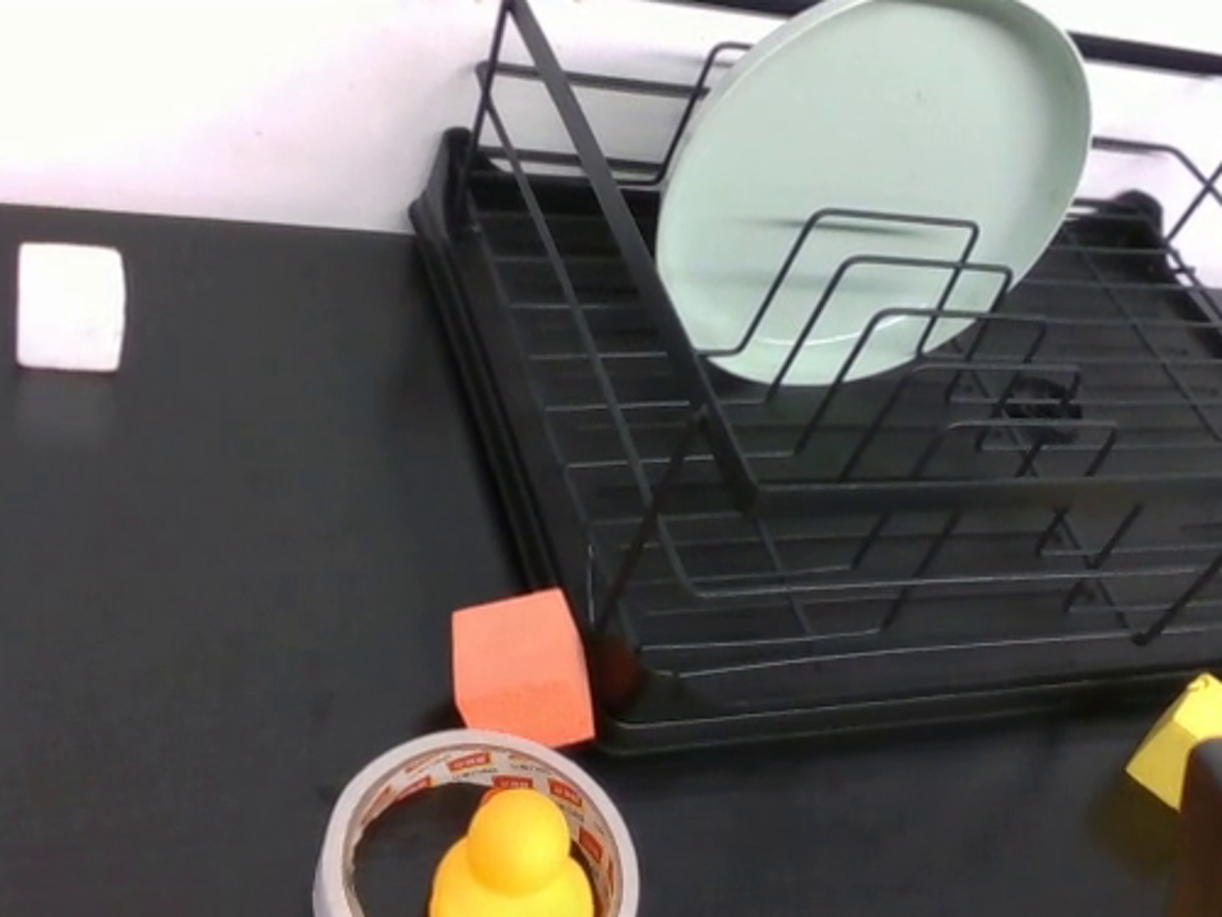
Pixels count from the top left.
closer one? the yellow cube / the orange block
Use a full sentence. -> Weighing the yellow cube against the orange block for camera distance, the nearer is the orange block.
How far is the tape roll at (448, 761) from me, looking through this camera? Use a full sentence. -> Along the camera's viewing axis, the tape roll at (448, 761) is 0.470 metres out.
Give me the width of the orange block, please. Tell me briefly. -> The breadth of the orange block is about 0.043 metres.
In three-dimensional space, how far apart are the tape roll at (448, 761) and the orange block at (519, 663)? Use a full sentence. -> The estimated distance from the orange block at (519, 663) to the tape roll at (448, 761) is 0.038 metres.
